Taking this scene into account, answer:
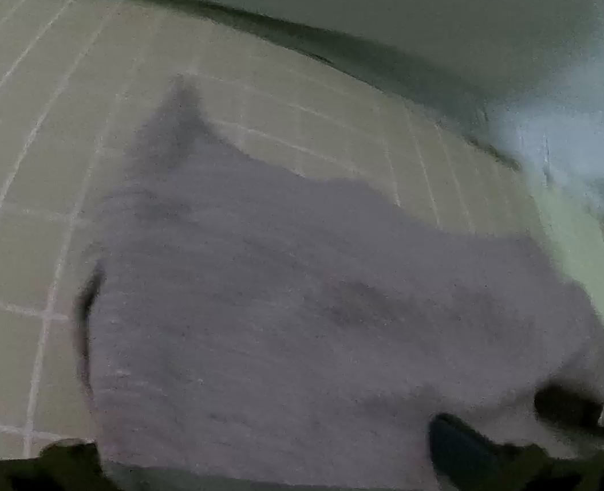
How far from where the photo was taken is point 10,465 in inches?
2.71

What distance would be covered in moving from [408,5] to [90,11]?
0.241 meters

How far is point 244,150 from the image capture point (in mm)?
223

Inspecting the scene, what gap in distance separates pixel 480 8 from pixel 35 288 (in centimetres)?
36.3

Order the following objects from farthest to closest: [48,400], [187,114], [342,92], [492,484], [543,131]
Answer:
[543,131] → [342,92] → [187,114] → [48,400] → [492,484]

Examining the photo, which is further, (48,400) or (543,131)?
(543,131)

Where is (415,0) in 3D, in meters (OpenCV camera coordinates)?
(0.090, -0.202, 0.298)

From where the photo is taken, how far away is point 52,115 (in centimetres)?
18.5

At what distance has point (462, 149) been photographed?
0.349 m

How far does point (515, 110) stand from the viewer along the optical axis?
16.19 inches

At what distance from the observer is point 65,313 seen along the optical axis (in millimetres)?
137

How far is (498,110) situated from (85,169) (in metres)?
0.403

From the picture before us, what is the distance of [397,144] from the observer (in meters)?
0.299

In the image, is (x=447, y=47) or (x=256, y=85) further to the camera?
(x=447, y=47)

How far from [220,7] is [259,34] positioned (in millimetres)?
46

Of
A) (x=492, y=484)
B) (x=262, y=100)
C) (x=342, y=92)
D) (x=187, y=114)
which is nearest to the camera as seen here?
(x=492, y=484)

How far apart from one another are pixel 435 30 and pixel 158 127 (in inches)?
10.01

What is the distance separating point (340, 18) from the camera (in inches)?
12.67

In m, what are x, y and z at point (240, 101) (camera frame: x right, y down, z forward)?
(-0.037, -0.089, 0.250)

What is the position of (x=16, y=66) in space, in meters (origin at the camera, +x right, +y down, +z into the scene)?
(-0.164, -0.114, 0.195)

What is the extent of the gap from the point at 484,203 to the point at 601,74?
22.8cm

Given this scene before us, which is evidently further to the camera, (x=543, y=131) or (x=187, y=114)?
(x=543, y=131)

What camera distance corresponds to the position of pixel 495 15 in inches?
11.77
